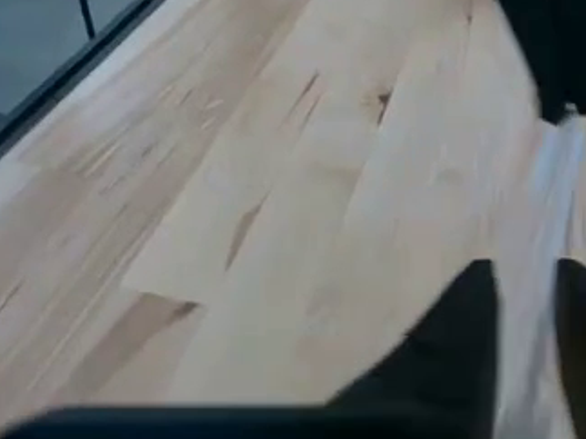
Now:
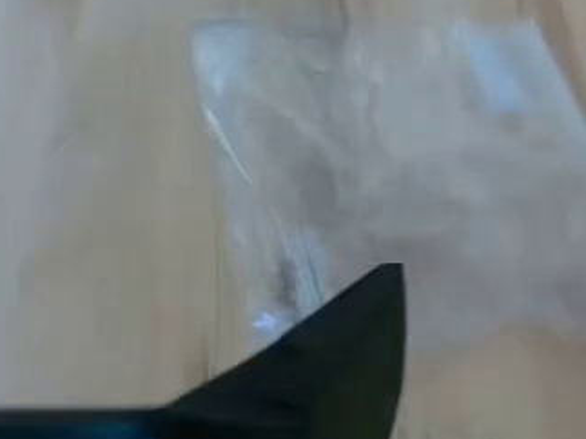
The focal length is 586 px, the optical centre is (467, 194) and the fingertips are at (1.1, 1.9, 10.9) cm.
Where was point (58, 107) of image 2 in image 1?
[321, 277]
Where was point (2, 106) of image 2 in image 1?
[279, 262]
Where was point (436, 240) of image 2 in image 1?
out of view
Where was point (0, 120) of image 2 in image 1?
[275, 274]
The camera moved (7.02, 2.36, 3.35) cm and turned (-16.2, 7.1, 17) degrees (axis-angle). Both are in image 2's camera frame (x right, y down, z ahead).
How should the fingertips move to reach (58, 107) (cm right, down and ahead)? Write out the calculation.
In image 1: (321, 277)
Lens distortion: small
With the camera's turn undone = (321, 277) rotated by (16.2, -7.1, -17) degrees = (251, 164)
Parallax in x = 251 - 58 = 193 px
Pixels from centre = 251 - 467 = -216 px
Depth = (focal length × move right - pixels from centre × move ahead) / parallax = (586 × 7.02 - (-216) × 3.35) / 193 = (4113.72 - (-723.6)) / 193 = 4837.32 / 193 = 25.1 cm
Right of the camera ≈ -17.7 cm
Down from the camera ≈ -3.8 cm
Offset = (right, down, depth) - fingertips = (-17.7, -3.8, 25.1) - (1.1, 1.9, 10.9) = (-18.8, -5.7, 14.2) cm
If I closed now, would that point be between the fingertips? no
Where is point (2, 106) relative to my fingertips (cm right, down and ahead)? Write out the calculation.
In image 1: (279, 262)
Lens distortion: small
With the camera's turn undone = (279, 262) rotated by (16.2, -7.1, -17) degrees = (202, 162)
Parallax in x = 202 - 2 = 200 px
Pixels from centre = 202 - 467 = -265 px
Depth = (focal length × move right - pixels from centre × move ahead) / parallax = (586 × 7.02 - (-265) × 3.35) / 200 = (4113.72 - (-887.75)) / 200 = 5001.47 / 200 = 25.0 cm
Right of the camera ≈ -20.1 cm
Down from the camera ≈ -3.8 cm
Offset = (right, down, depth) - fingertips = (-20.1, -3.8, 25.0) - (1.1, 1.9, 10.9) = (-21.2, -5.7, 14.1) cm
If I closed now, would that point be between the fingertips? no
